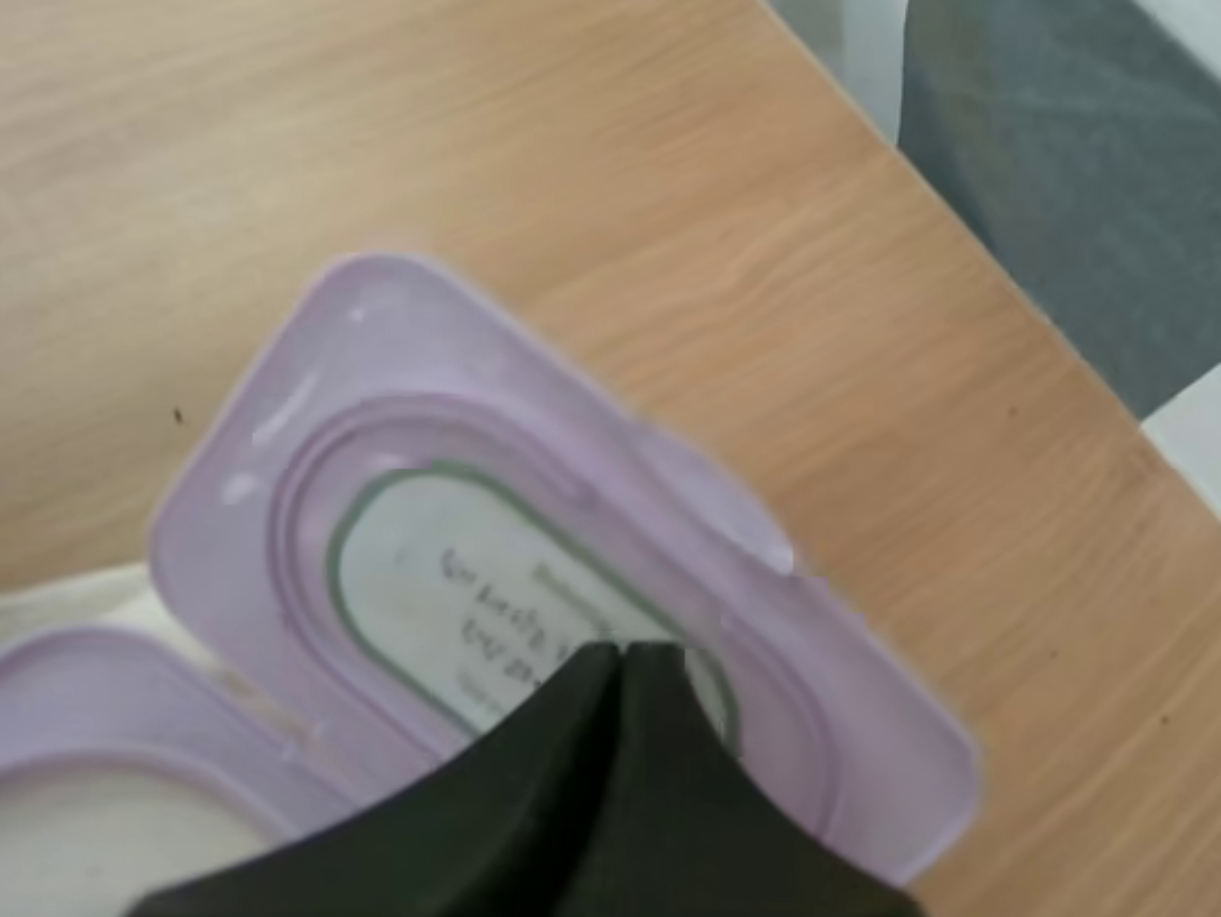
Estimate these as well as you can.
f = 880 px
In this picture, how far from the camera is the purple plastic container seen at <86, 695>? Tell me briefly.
The camera is separated from the purple plastic container seen at <86, 695> by 17.3 cm.

